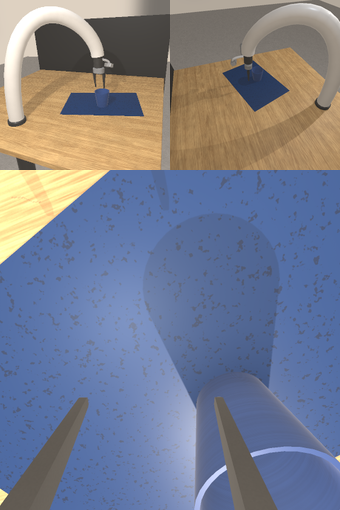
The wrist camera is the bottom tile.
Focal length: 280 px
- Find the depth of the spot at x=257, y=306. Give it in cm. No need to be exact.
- Around 20 centimeters
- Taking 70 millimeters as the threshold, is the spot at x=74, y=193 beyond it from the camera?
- Yes
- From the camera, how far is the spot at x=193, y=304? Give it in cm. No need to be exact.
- Around 19 centimeters
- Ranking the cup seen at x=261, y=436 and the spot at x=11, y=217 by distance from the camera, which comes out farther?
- The spot at x=11, y=217
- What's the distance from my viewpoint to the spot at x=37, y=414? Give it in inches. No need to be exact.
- Around 9 inches
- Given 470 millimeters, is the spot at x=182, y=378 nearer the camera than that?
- Yes
